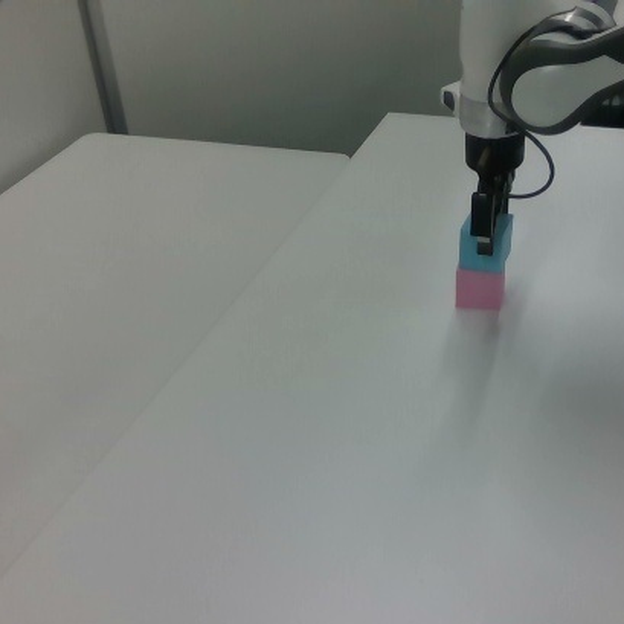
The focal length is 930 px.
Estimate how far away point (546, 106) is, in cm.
98.3
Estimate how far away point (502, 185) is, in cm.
120.5
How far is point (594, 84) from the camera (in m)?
0.96
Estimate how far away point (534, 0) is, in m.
1.03
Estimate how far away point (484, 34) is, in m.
1.05
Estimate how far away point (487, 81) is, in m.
1.09
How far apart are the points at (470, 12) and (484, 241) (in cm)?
29.7
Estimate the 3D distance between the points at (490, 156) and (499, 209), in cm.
7.7
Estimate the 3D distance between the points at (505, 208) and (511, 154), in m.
0.15
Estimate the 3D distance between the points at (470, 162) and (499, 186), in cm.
5.1
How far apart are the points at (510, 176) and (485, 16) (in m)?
0.24
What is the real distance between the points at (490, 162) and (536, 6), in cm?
19.8
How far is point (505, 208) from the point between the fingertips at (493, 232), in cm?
4.6
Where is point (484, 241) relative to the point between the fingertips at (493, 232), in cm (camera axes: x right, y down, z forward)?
-2.2, 2.0, -5.4
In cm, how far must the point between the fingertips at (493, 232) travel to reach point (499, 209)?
7.8
